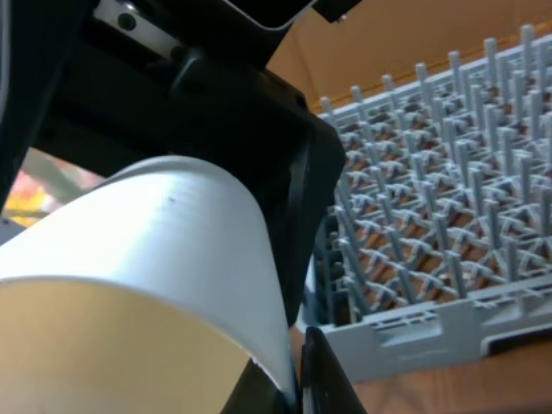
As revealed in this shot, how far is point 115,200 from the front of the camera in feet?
0.340

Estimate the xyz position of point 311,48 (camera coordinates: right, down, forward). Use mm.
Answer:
(67, -294, 795)

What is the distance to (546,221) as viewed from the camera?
1.557 ft

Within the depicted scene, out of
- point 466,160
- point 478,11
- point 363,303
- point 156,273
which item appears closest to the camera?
point 156,273

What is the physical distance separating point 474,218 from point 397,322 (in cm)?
21.2

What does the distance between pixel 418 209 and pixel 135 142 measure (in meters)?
0.474

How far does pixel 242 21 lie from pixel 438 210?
47.0 centimetres

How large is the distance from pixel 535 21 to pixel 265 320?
0.877 m

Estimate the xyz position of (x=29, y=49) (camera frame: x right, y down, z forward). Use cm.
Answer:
(-6.3, -4.1, 11.2)

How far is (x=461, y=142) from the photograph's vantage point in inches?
23.75

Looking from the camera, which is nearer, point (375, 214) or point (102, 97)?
point (102, 97)

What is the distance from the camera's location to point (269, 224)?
0.535ft

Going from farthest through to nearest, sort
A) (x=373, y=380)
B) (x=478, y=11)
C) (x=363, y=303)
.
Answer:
(x=478, y=11) > (x=363, y=303) > (x=373, y=380)

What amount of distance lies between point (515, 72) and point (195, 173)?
0.644 meters

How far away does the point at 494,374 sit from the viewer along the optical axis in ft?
1.345

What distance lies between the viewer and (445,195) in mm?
568

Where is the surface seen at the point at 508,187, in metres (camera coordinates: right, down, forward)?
(0.296, -0.025, 0.537)

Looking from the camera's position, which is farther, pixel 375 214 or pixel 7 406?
pixel 375 214

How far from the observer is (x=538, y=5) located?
2.384 feet

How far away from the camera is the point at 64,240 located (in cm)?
8.4

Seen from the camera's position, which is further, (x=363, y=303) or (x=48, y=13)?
(x=363, y=303)

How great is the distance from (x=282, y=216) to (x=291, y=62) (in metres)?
0.714

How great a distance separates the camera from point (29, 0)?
114 millimetres
